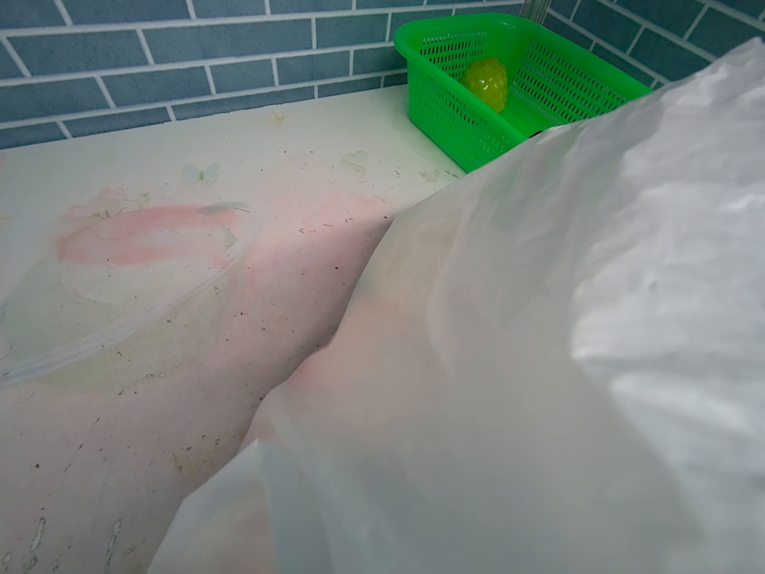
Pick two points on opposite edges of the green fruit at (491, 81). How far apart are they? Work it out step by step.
Actual size ≈ 6.8 cm
Edges: (470, 65), (507, 94)
Size in pixels = √((507 - 470)² + (94 - 65)²) = 47 px
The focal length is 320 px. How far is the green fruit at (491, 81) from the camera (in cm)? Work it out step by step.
Depth = focal length × actual size / size in pixels = 320 × 6.8 / 47 = 46.3 cm
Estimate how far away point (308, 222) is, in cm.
37.4
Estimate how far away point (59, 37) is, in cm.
35.3
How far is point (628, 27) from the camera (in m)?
0.511
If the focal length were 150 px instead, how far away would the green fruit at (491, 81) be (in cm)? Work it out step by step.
Depth = focal length × actual size / size in pixels = 150 × 6.8 / 47 = 21.7 cm
